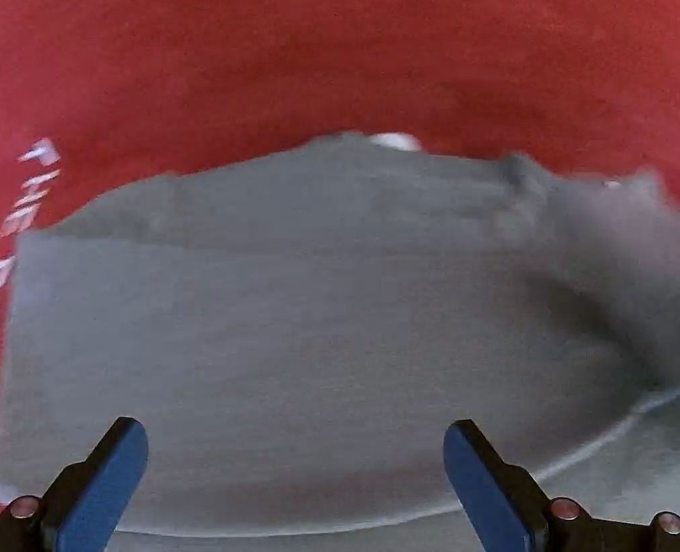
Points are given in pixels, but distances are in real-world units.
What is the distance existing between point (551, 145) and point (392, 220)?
0.417ft

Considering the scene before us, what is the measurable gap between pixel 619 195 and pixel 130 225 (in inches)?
13.75

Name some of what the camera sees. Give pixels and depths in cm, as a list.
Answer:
- red cloth (291, 21): 17.0 cm

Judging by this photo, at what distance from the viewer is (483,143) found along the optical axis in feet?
0.80

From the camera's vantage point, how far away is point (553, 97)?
20.5cm

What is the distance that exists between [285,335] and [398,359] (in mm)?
52

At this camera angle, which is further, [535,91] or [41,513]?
[535,91]

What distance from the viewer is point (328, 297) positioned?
0.20 metres

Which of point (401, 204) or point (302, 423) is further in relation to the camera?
point (401, 204)

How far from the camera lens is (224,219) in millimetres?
214

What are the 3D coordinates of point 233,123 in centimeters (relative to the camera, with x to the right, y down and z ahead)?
(-6.0, -9.0, 22.5)

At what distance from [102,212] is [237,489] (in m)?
0.17

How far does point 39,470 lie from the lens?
0.427ft

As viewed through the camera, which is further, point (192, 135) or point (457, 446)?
point (192, 135)

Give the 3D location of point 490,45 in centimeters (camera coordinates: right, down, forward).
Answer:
(8.0, -11.9, 18.1)

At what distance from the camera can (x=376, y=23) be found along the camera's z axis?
0.17 meters

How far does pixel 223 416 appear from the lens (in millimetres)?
158

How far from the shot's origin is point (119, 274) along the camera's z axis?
18.8cm
